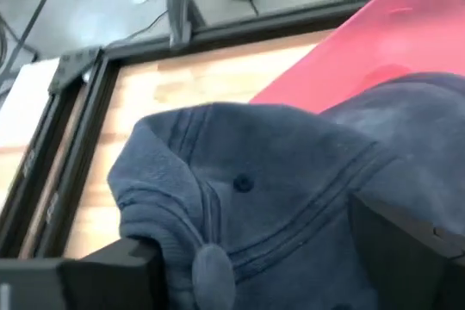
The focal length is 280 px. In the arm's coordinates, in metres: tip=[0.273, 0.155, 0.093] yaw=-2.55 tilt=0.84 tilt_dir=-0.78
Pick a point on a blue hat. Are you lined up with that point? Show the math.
Blue hat: pixel (306, 198)
Where the gripper would land, going straight down: (282, 206)
Gap right in the picture ~ 0.010 m
Gap up in the picture ~ 0.003 m
Picture right, in the arm's axes = (cos(yaw), sin(yaw)) = (cos(-2.55), sin(-2.55)) = (-0.830, -0.558)
Picture up, in the arm's axes = (-sin(yaw), cos(yaw)) = (0.558, -0.830)
Move = gap right * picture right + gap up * picture up = 0.010 * (-0.830, -0.558) + 0.003 * (0.558, -0.830) = (-0.007, -0.008) m
Goal = tip + move = (0.273, 0.155) + (-0.007, -0.008) = (0.266, 0.147) m
Length of the move = sqrt((-0.007)**2 + (-0.008)**2) = 0.011 m
Lined up (within 0.02 m)? 0.011 < 0.02, so yes
